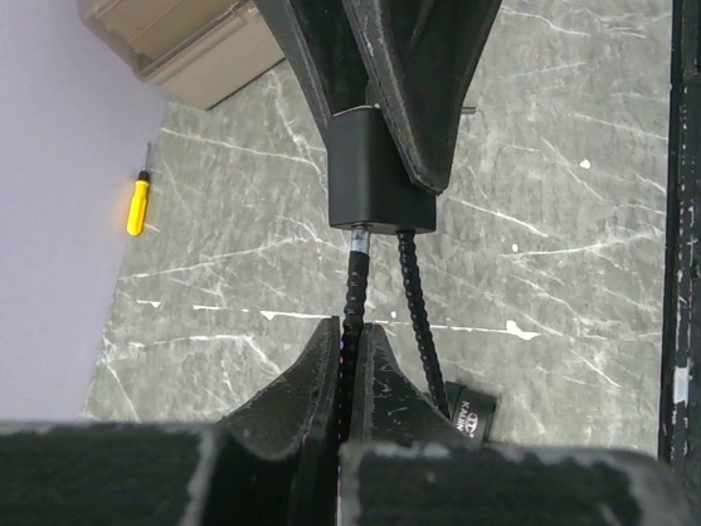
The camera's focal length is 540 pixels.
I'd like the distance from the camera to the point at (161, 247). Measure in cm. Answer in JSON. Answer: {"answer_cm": 78.3}
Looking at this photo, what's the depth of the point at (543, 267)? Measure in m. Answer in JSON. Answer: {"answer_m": 0.513}
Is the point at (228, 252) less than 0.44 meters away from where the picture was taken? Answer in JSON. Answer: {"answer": false}
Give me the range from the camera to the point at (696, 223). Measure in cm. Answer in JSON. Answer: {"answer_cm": 45.7}
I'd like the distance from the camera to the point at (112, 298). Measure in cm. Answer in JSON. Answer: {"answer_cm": 80.2}
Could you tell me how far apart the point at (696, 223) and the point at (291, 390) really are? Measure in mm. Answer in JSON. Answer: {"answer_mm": 482}
